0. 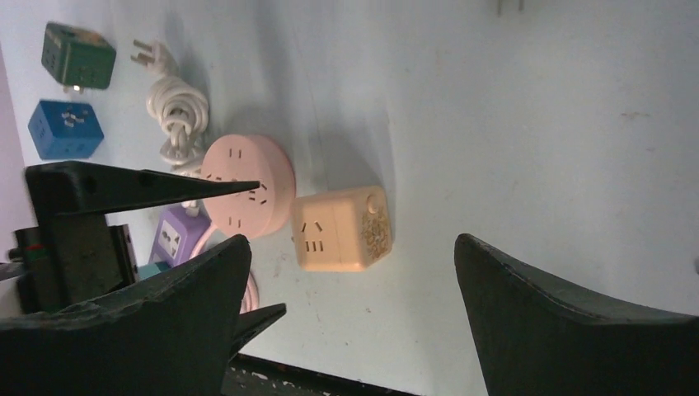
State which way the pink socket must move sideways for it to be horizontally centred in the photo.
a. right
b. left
a
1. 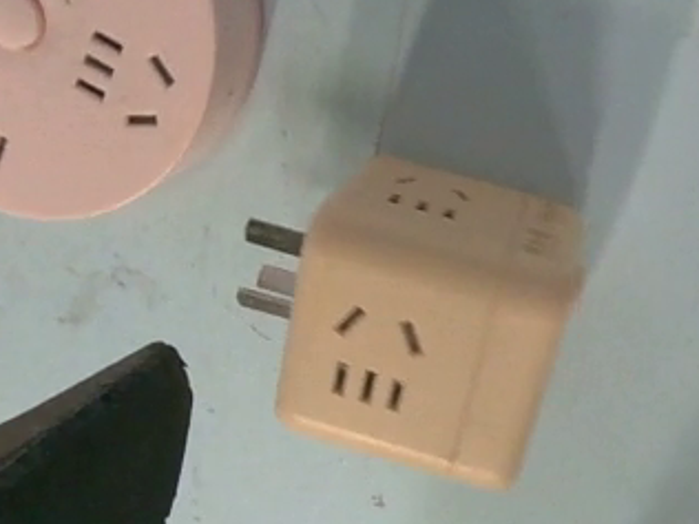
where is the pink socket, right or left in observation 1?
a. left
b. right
a
